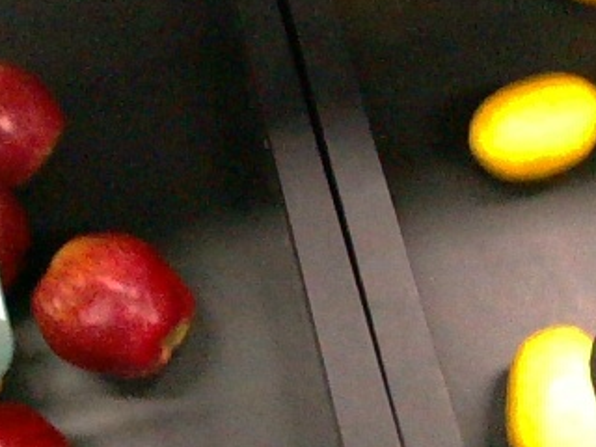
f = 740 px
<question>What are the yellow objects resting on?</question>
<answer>The yellow objects are resting on a dark grey surface.</answer>
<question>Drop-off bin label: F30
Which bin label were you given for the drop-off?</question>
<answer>The drop-off bin label is F30.</answer>
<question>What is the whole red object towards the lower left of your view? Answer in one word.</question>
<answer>Apple</answer>
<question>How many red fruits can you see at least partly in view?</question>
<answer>Four</answer>
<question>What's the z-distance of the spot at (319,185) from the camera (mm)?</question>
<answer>402mm.</answer>
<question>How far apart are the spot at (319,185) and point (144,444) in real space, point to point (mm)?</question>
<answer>167mm.</answer>
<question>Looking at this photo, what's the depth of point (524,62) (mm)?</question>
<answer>509mm.</answer>
